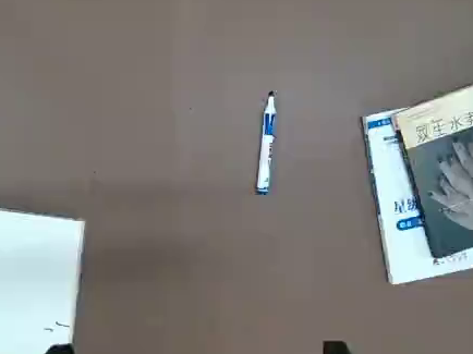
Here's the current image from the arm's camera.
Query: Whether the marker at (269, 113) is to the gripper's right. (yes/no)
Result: Yes
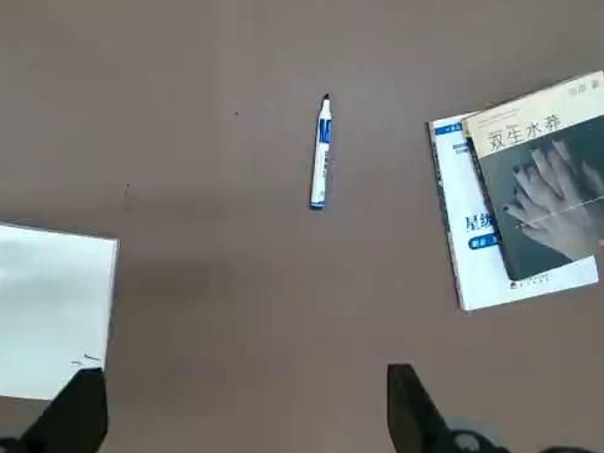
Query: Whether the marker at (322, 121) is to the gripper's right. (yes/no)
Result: Yes
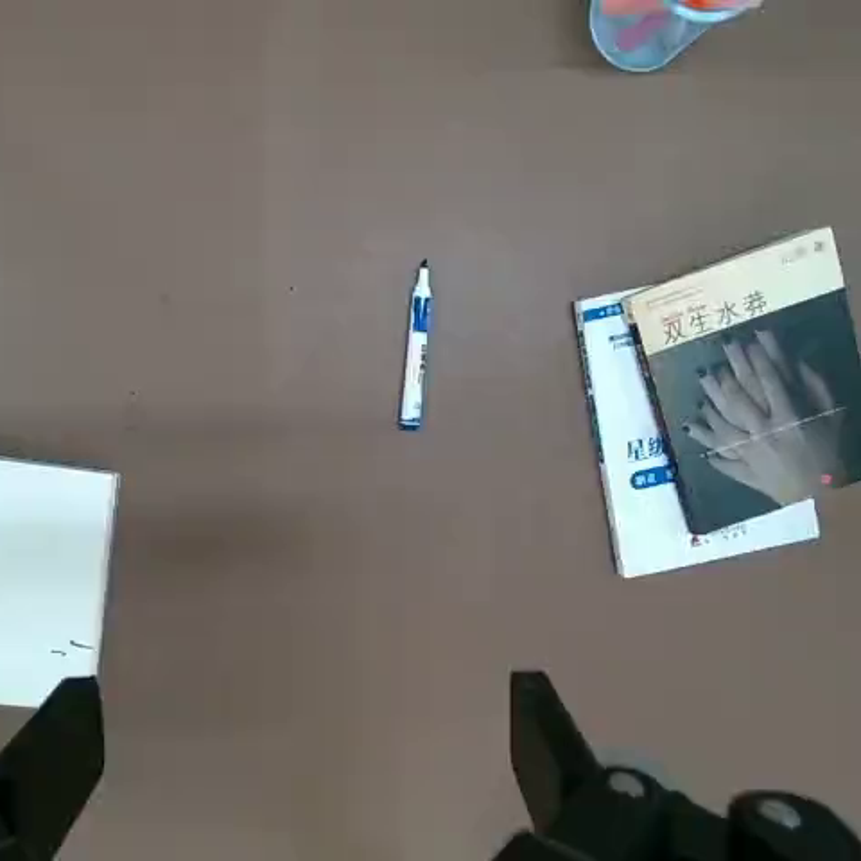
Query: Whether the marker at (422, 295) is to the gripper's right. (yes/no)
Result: Yes
